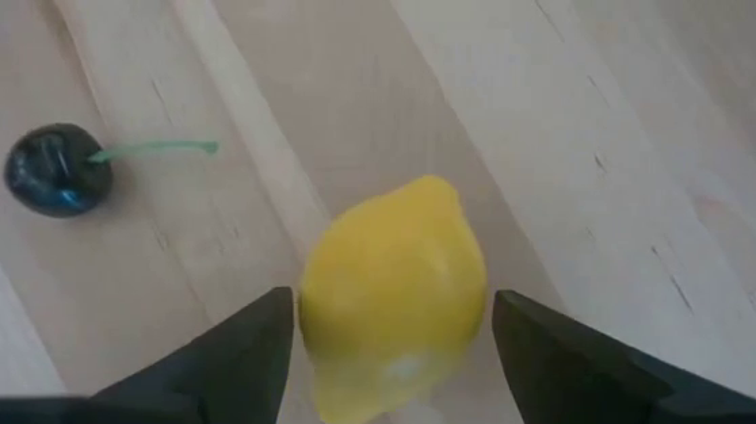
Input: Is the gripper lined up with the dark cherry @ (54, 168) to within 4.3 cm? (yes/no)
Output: no
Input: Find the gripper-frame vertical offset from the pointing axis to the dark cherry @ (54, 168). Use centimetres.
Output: up: 3.3 cm
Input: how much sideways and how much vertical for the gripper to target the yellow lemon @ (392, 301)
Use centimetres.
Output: left: 0.4 cm, up: 1.1 cm
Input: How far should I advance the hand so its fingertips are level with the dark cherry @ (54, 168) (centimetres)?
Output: 2.0 cm
